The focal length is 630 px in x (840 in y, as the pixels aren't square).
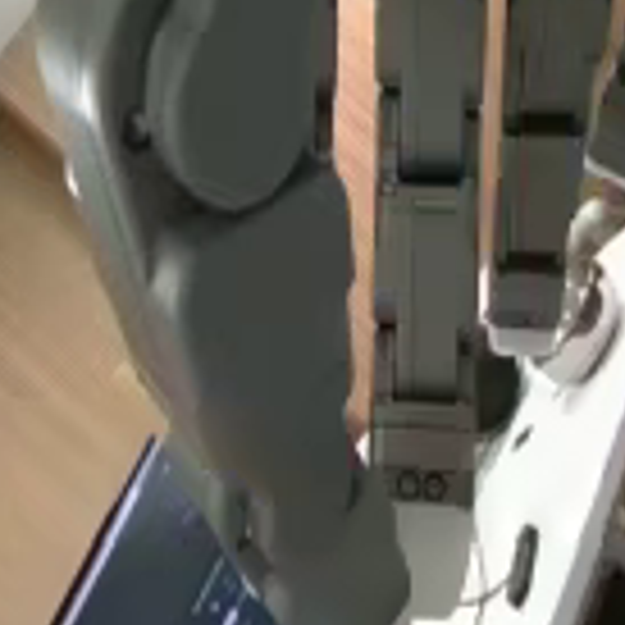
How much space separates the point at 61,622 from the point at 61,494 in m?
1.836

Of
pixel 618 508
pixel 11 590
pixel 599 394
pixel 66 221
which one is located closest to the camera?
pixel 618 508

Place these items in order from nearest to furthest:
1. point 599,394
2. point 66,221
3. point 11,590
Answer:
point 599,394, point 11,590, point 66,221

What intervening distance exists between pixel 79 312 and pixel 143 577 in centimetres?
199.5

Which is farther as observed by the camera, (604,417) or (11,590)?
(11,590)

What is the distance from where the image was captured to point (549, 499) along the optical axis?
23.41 inches

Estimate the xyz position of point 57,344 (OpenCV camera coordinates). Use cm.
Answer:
(-102.5, 9.9, 266.6)

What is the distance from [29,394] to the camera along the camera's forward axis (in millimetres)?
2626

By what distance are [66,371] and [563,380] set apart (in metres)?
2.361

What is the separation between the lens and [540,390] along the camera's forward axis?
77.5 centimetres

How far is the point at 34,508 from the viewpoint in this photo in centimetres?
254.7

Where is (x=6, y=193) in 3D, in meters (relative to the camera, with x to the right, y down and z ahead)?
(-1.249, -0.367, 2.739)

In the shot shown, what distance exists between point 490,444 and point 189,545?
1.400 feet

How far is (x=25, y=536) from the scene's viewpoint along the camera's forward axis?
252.5 centimetres

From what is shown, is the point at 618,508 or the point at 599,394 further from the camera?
the point at 599,394

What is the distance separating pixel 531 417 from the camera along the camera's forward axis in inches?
30.00

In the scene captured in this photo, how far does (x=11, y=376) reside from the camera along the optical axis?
2632 millimetres

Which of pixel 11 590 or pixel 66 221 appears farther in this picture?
pixel 66 221

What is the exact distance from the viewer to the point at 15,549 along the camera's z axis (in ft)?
8.242

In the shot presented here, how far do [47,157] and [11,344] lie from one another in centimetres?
60.8

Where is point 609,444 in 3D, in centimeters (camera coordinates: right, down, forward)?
(26.3, 8.9, 52.8)

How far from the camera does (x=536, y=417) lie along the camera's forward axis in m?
0.749

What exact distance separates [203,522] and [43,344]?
2034 millimetres
